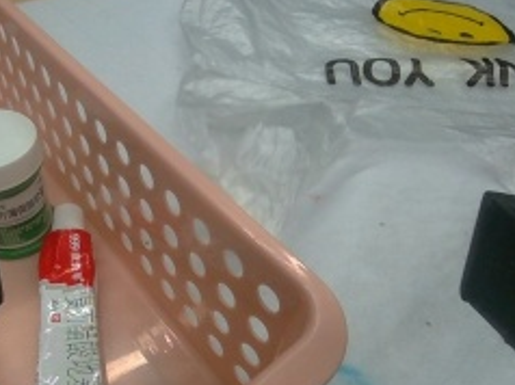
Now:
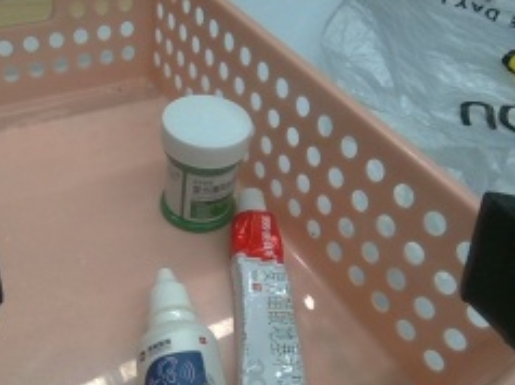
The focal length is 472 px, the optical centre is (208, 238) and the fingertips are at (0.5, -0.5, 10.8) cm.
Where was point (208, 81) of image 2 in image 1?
[16, 90]
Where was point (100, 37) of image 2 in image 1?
out of view
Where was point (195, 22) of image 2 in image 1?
out of view
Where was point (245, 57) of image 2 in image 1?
[31, 62]
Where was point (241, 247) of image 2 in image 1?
[46, 273]
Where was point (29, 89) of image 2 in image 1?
out of view
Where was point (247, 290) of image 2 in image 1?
[45, 323]
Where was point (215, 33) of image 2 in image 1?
[5, 38]
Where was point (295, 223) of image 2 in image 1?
[113, 236]
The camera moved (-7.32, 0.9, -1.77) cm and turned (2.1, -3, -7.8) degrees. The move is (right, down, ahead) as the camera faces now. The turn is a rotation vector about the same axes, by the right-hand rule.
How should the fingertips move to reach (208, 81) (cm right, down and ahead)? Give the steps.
Same point in image 1: (16, 90)
Lens distortion: small
With the camera's turn undone = (16, 90) rotated by (-2.1, 3, 7.8) degrees = (66, 89)
Disparity in x = 66 - 208 = -142 px
Pixels from centre = 66 - 208 = -142 px
Depth = (focal length * move right - pixels from centre * move ahead) / disparity = (472 * (-7.32) - (-142) * (-1.77)) / (-142) = (-3455.04 - 251.34) / (-142) = -3706.38 / (-142) = 26.1 cm
Right of the camera = (x - centre x) * depth / focal length = (208 - 208) * 26.1 / 472 = 0.0 cm
Down from the camera = (y - centre y) * depth / focal length = (81 - 238) * 26.1 / 472 = -8.7 cm
Offset = (right, down, depth) - fingertips = (0.0, -8.7, 26.1) - (0.5, -0.5, 10.8) = (-0.5, -8.2, 15.3) cm
Between the fingers? no
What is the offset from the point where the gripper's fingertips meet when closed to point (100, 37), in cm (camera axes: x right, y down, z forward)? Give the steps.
Same point in image 1: out of view, so can't triangulate
Depth by eye: about 28.9 cm
Right of the camera = (x - centre x) * depth / focal length = (100 - 208) * 28.9 / 472 = -6.6 cm
Down from the camera = (y - centre y) * depth / focal length = (37 - 238) * 28.9 / 472 = -12.3 cm
Offset = (right, down, depth) - fingertips = (-6.6, -12.3, 28.9) - (0.5, -0.5, 10.8) = (-7.1, -11.8, 18.1) cm
Between the fingers? no
